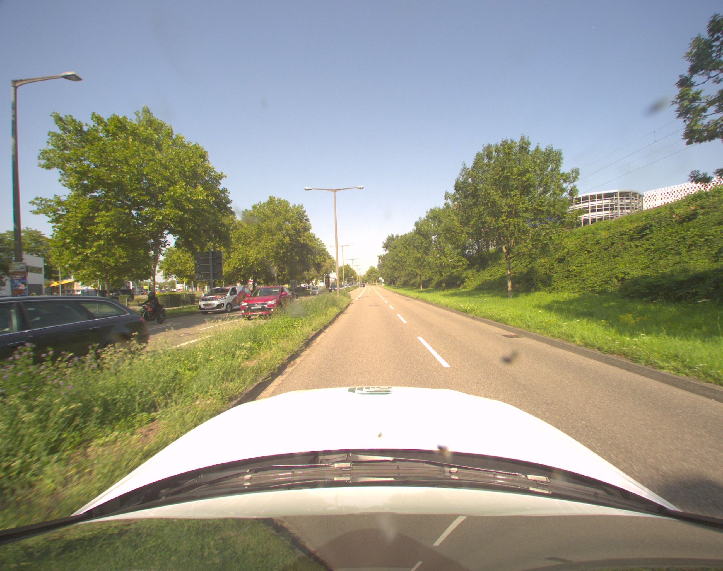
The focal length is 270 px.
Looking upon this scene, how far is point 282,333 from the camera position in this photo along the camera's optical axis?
23.2ft

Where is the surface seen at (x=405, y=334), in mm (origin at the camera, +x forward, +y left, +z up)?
(8070, -1171, -1501)

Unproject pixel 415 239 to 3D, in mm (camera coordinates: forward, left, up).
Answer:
(31802, -5710, 5126)

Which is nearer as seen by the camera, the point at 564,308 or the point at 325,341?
the point at 325,341

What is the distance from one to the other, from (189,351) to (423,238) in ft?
92.0

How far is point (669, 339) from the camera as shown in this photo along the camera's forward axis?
503 centimetres

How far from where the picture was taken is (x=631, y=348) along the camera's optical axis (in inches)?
193

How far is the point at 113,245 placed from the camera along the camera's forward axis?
18.7 meters

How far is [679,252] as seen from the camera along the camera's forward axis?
1200cm

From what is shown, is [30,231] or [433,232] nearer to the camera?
[433,232]

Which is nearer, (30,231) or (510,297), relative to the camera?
(510,297)

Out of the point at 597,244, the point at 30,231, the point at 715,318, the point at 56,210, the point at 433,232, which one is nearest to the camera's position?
the point at 715,318

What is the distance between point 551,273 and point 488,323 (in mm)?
12846

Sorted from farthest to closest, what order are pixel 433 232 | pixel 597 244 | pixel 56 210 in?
pixel 433 232, pixel 597 244, pixel 56 210

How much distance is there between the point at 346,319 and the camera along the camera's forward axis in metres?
12.2

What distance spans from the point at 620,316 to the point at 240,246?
40489mm

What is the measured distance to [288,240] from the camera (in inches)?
1448

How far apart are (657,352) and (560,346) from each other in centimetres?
188

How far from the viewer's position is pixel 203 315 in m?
18.3

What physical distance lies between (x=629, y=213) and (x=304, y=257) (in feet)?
129

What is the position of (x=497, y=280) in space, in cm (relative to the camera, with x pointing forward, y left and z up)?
(2572, -1248, 29)

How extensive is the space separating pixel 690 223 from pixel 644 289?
6459 millimetres

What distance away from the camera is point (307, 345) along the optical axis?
685cm
